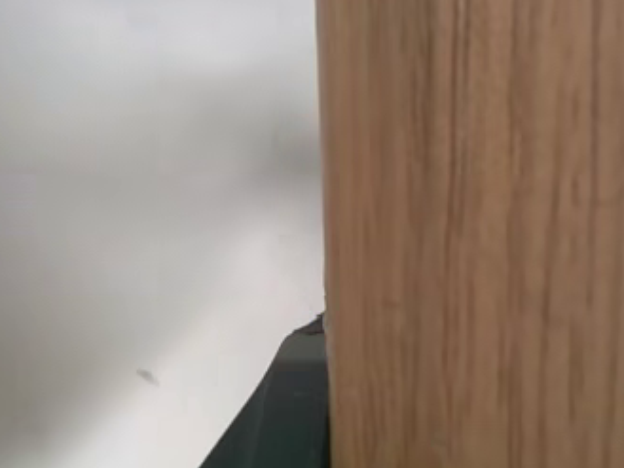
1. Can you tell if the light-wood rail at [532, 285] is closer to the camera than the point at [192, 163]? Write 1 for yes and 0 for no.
1
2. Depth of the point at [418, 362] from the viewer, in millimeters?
57
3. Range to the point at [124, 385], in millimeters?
219
